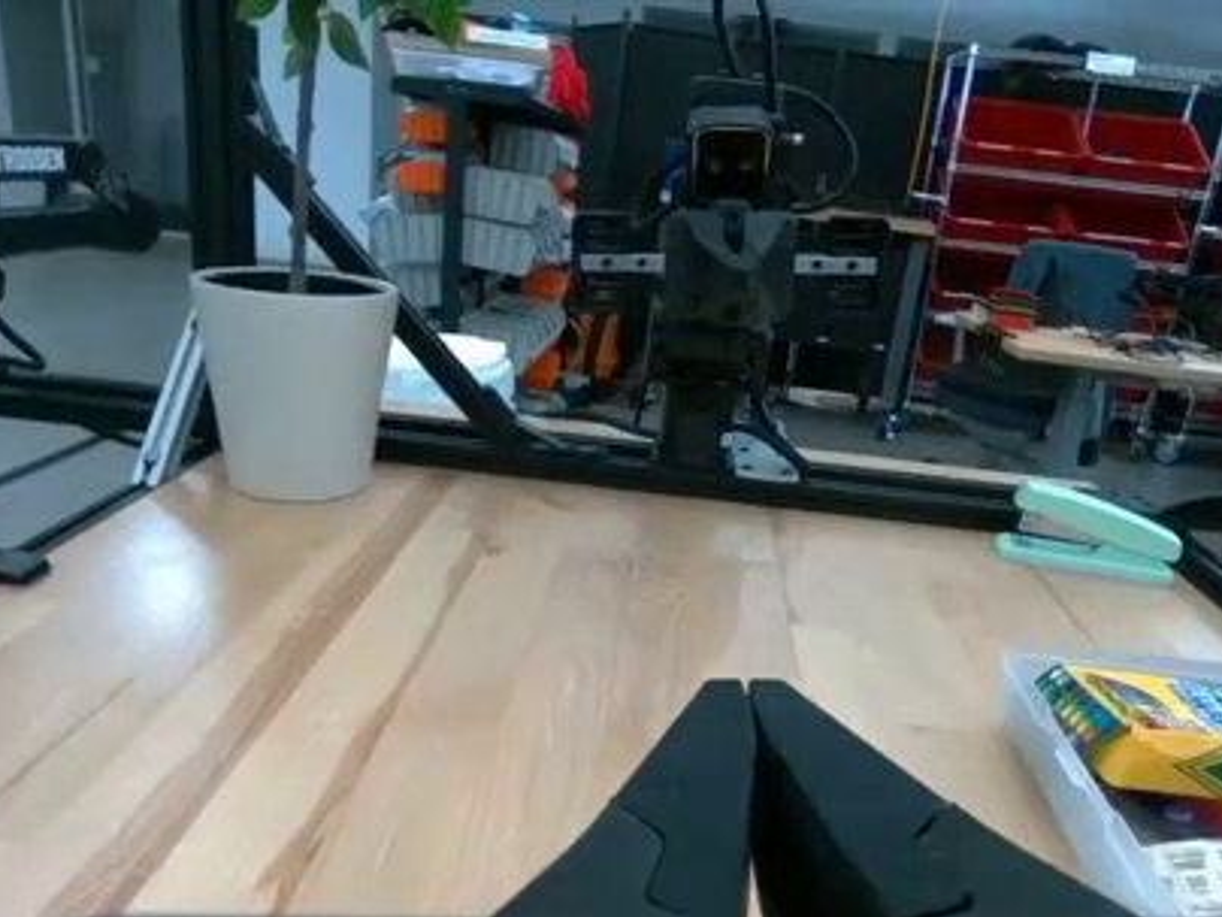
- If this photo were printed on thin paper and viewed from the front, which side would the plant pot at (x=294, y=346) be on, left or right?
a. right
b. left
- b
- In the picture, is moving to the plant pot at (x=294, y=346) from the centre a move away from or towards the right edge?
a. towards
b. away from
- b
